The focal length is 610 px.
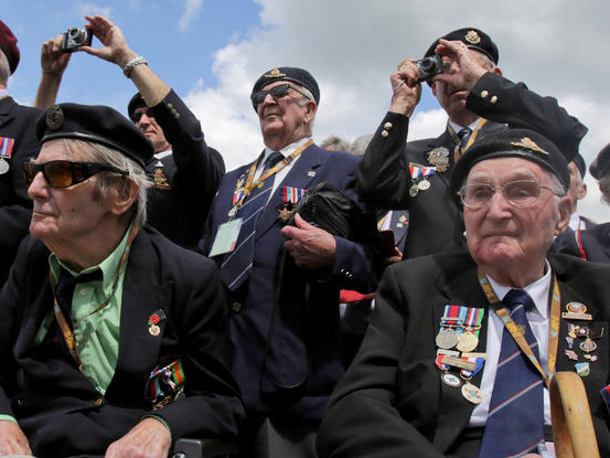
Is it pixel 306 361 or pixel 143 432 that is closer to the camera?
pixel 143 432

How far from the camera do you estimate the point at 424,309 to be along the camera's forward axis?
214 cm

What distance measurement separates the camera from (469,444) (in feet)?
6.15

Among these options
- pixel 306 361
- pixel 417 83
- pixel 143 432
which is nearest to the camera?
pixel 143 432

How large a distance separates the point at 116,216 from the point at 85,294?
1.17 ft

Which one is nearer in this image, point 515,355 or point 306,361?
point 515,355

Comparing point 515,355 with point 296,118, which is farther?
point 296,118

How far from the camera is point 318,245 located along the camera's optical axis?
2.78 metres

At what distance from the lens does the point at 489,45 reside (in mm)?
3871

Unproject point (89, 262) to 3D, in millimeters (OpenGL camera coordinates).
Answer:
(-867, -133, -2370)

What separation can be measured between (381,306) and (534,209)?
23.5 inches

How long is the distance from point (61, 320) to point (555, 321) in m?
1.73

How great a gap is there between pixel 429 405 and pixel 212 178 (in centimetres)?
211

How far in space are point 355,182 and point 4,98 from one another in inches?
80.9

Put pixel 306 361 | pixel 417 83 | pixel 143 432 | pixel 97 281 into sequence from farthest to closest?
pixel 417 83 → pixel 306 361 → pixel 97 281 → pixel 143 432

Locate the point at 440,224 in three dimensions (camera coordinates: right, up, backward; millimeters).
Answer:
(695, 20, -3320)

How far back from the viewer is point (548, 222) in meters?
2.18

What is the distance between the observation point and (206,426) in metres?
2.03

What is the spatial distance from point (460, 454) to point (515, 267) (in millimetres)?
645

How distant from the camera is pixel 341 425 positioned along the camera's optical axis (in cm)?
186

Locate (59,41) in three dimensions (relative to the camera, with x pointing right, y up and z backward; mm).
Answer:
(-1537, 1176, -3679)

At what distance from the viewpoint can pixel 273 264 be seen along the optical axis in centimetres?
300

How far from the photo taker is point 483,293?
7.11 ft
